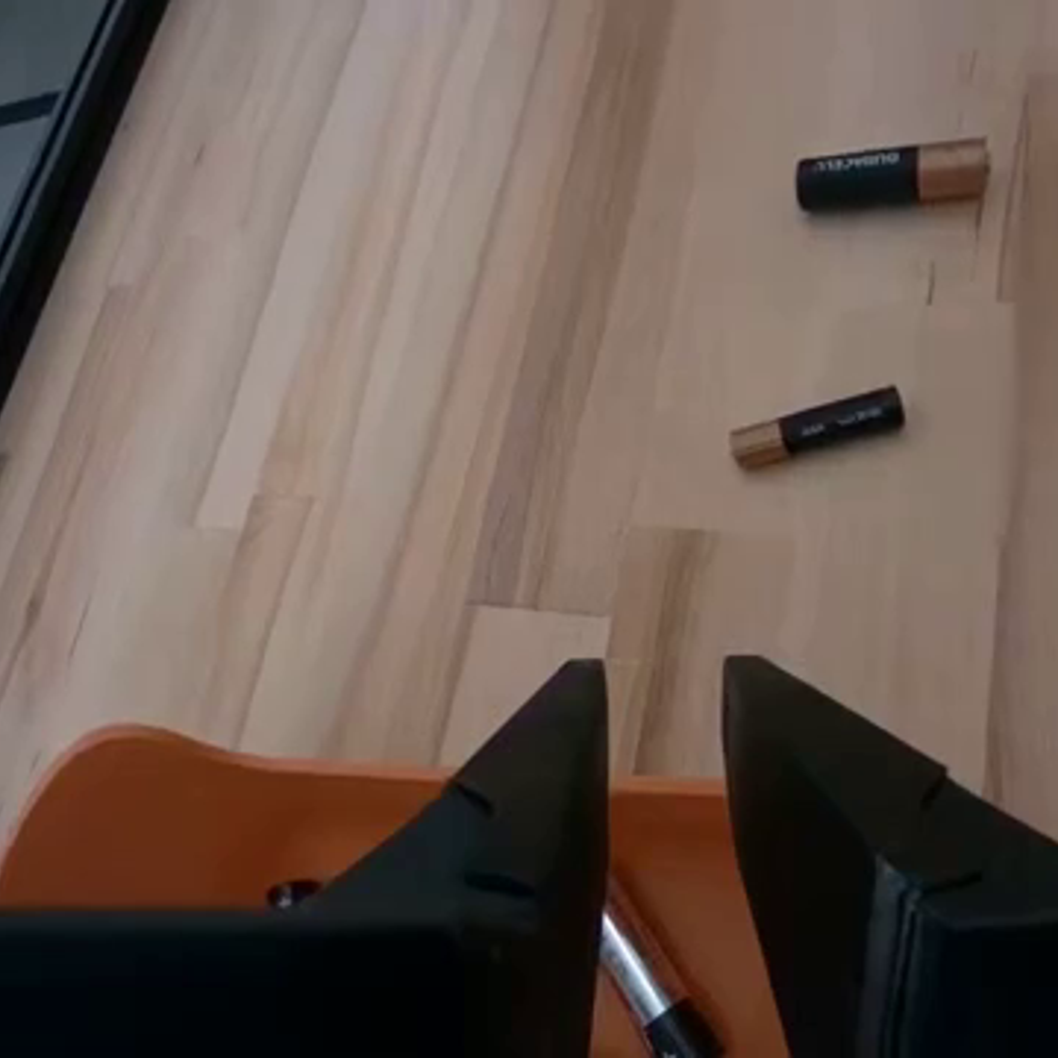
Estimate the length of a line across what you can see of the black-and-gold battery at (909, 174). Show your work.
Actual span ≈ 4.9 cm
Edge pixels: (796, 186), (989, 166)
Apparent span = √((989 − 796)² + (186 − 166)²) = 194 px
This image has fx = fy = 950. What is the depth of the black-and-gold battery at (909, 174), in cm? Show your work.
Depth = focal length × actual span / apparent span = 950 × 4.9 / 194 = 24.0 cm
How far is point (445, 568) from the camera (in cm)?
27.9
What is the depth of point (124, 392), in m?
0.369
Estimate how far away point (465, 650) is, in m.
0.266
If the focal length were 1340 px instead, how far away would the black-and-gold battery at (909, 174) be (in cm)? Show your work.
Depth = focal length × actual span / apparent span = 1340 × 4.9 / 194 = 33.8 cm
